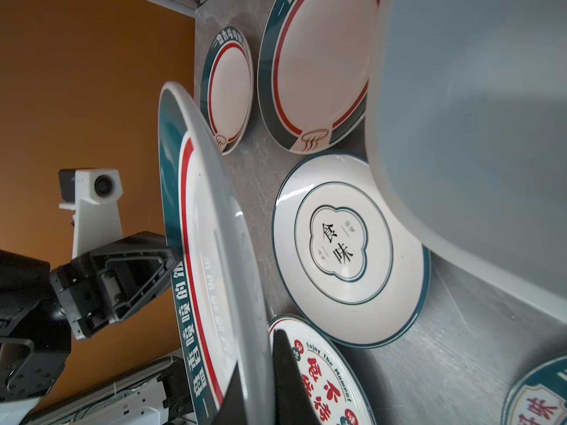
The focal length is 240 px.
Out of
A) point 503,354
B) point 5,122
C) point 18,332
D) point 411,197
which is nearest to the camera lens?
point 411,197

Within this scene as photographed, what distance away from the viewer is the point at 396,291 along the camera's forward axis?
0.239 meters

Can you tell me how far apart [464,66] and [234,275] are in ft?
0.690

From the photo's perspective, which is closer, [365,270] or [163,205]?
[163,205]

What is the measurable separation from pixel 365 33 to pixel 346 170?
127 mm

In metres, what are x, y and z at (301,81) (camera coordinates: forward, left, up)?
(0.312, -0.022, 0.161)

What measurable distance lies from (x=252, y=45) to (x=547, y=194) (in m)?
0.395

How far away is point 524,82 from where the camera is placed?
0.162m

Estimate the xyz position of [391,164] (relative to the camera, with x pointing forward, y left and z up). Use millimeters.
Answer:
(148, -64, 27)

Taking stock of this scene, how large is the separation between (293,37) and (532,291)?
12.86 inches

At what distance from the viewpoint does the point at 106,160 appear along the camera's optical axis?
1.725ft

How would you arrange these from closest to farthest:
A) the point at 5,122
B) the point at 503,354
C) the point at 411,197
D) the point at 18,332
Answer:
the point at 411,197
the point at 503,354
the point at 18,332
the point at 5,122

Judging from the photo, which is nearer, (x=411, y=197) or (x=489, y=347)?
(x=411, y=197)

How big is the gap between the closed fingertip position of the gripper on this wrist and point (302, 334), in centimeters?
27.4

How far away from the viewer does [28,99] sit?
0.423 metres

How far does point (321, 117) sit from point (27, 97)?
568 millimetres

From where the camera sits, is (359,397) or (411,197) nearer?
(411,197)

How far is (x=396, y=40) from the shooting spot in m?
0.140

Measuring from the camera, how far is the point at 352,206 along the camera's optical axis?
0.273 meters

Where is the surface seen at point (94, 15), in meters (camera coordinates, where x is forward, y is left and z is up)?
(0.449, 0.388, 0.379)

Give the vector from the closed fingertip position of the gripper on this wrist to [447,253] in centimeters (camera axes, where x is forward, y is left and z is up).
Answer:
(3.2, -9.0, 2.9)

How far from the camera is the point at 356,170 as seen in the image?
257mm

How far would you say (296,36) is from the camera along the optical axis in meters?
0.304

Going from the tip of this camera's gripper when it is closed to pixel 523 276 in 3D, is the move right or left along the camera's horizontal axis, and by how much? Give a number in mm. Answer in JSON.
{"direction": "right", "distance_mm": 110}

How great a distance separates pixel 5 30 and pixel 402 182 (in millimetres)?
682

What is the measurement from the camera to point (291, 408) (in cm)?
6.0

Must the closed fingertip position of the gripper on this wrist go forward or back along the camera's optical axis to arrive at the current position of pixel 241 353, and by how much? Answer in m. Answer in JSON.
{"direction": "back", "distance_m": 0.031}
